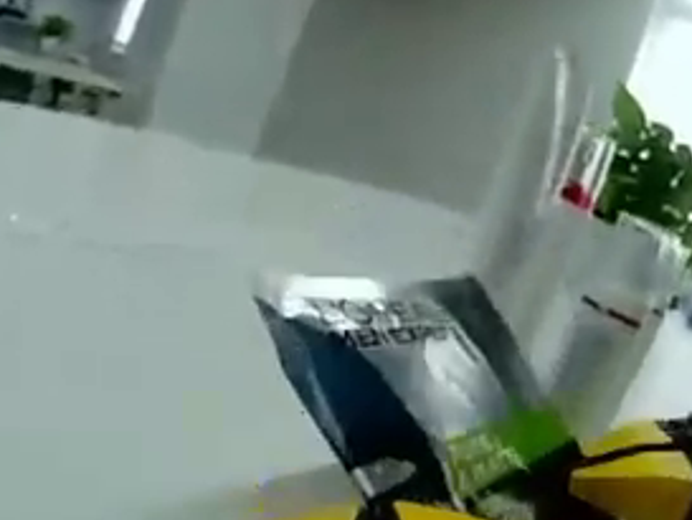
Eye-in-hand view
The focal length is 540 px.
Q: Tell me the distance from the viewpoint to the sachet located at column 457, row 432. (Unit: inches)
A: The sachet located at column 457, row 432 is at a depth of 6 inches.
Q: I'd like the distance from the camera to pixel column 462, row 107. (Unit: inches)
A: From the lens, pixel column 462, row 107 is about 112 inches away.
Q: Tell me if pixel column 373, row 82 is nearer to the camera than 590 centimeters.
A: yes
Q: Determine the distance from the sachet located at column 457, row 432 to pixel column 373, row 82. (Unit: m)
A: Taking depth into account, the sachet located at column 457, row 432 and pixel column 373, row 82 are 3.40 meters apart.
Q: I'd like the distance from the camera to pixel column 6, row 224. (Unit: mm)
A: The depth of pixel column 6, row 224 is 278 millimeters.
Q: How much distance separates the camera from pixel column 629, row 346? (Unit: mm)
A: Relative to the camera, pixel column 629, row 346 sits at a depth of 201 millimeters.
